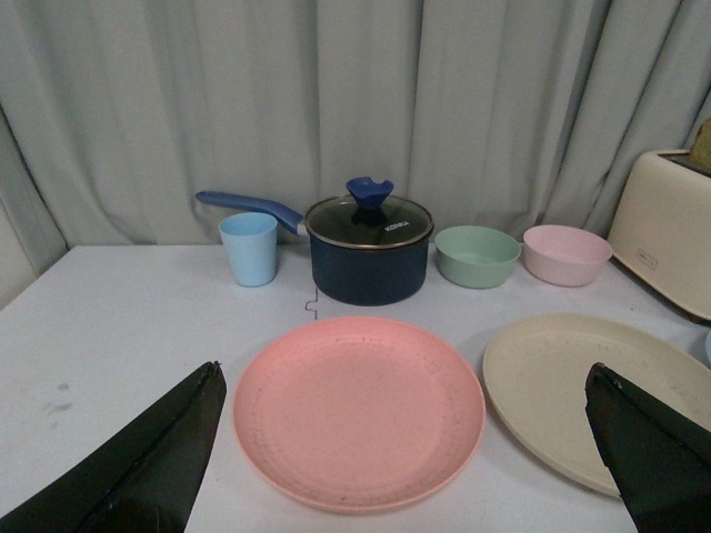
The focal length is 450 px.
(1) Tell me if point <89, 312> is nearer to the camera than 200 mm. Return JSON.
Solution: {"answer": false}
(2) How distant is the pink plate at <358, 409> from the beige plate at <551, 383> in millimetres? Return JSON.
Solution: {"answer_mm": 196}
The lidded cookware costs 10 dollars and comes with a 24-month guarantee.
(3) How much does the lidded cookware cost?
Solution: 10 dollars
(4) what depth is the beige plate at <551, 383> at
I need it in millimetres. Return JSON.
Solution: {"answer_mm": 444}
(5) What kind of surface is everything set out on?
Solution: Everything is set out on a white tabletop with a grey curtain behind it.
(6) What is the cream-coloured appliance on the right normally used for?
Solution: It is a toaster, normally used for browning slices of bread.
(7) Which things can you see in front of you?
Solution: I can see a blue cup, a dark blue pot with a lid, a green bowl, a pink bowl, a pink plate, a beige plate and a cream toaster.
